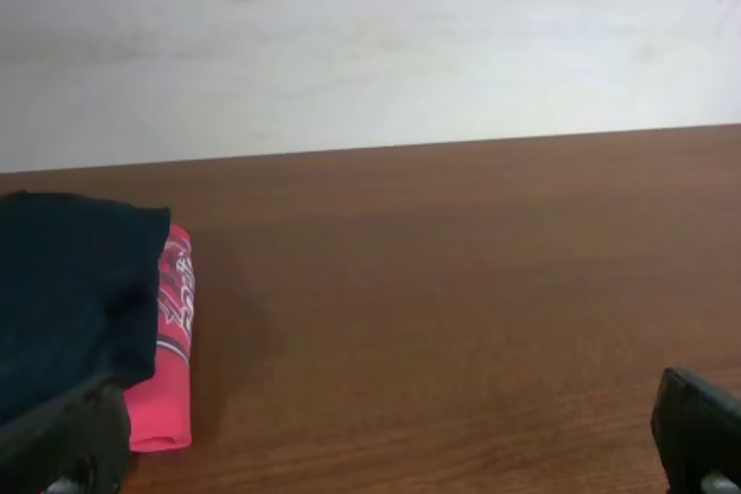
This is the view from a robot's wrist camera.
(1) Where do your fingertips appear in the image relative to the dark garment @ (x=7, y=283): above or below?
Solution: Below
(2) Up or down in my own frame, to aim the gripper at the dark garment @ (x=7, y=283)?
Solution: Down
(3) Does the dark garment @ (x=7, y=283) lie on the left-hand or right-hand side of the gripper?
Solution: Left
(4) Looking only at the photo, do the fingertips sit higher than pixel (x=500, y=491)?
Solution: Yes
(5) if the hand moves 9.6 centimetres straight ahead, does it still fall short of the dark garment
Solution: Yes
